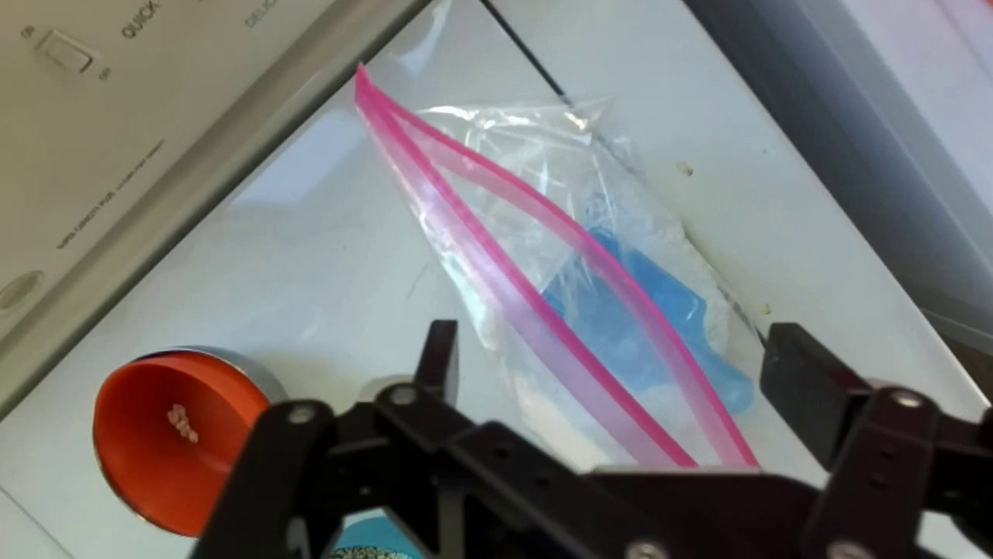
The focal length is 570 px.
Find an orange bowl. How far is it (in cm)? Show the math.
Position in the image: (144, 459)
Edge pixels: (124, 501), (220, 349)
Size in the image = √((220 - 124)² + (501 - 349)²) = 180 px
True size ≈ 11.3 cm
Depth = focal length × true size / size in the image = 570 × 11.3 / 180 = 35.8 cm
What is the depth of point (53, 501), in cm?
42.6
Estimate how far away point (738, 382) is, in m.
0.360
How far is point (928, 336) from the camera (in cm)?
36.1
